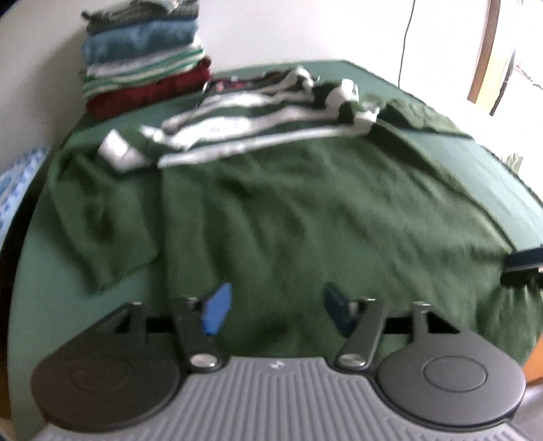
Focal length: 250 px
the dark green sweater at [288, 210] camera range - 0.230m
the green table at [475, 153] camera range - 0.340m
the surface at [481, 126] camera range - 0.709m
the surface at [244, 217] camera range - 0.225m
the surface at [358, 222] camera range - 0.223m
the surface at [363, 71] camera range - 0.573m
